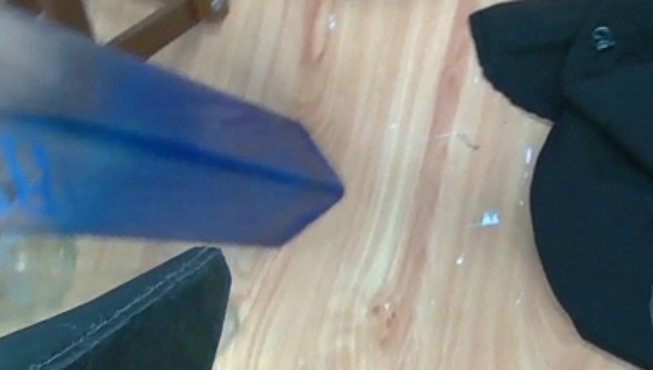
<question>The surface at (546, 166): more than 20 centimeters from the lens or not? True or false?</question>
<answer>true</answer>
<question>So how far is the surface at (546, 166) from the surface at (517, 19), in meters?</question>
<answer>0.09 meters</answer>
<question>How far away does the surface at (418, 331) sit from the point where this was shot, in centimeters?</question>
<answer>42 centimeters</answer>
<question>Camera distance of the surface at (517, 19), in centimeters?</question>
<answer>40 centimeters</answer>
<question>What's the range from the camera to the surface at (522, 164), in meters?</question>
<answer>0.40 meters</answer>
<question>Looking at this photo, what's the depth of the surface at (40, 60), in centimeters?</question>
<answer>27 centimeters</answer>
